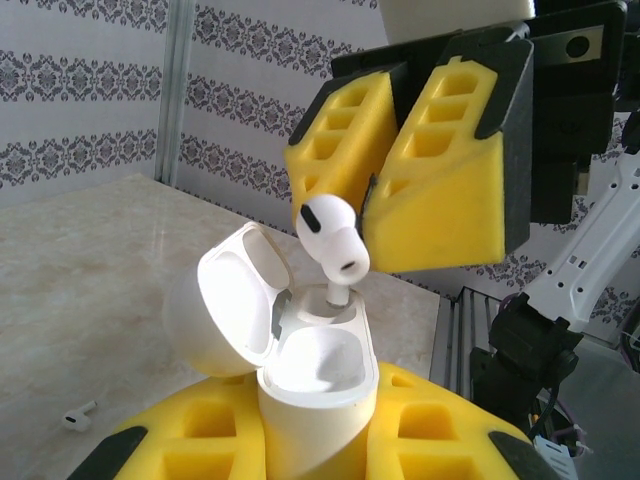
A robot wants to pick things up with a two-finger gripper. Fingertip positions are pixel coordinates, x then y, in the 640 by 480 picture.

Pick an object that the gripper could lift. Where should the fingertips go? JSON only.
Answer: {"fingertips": [[68, 407], [100, 428]]}

